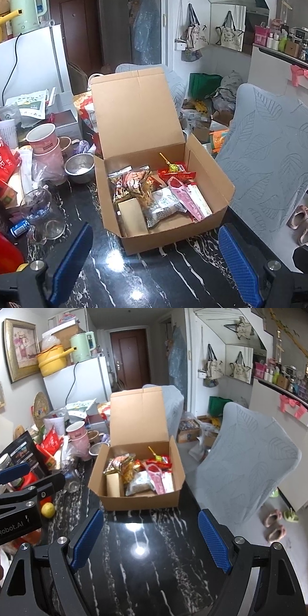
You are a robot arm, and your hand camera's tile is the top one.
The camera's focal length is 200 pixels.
Prompt: Taking depth into account, what's the distance between the white fridge located at (24, 61) and the glossy black marble tabletop located at (141, 302), in metres?
Response: 1.07 meters

Prompt: Give the depth of the glossy black marble tabletop located at (141, 302) relative to the camera. (Unit: metres)
Response: 0.31 meters

Prompt: Give the depth of the white fridge located at (24, 61) relative to the camera. (Unit: metres)
Response: 0.76 meters

Prompt: Work out how far pixel (230, 89) is from the camera's viewpoint. (Unit: metres)
Response: 1.94 meters

Prompt: How far away from the viewer does pixel (205, 145) sit, in metres?
Response: 1.62 meters

